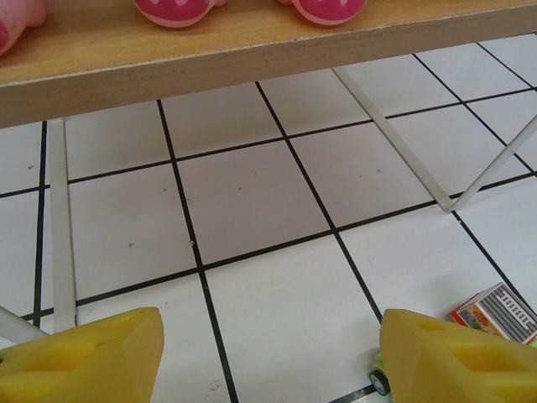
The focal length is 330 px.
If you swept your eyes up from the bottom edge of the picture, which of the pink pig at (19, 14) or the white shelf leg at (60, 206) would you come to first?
The white shelf leg.

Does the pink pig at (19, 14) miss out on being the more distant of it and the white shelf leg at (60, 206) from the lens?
Yes.

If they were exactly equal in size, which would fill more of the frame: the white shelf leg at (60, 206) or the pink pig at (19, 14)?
The pink pig.

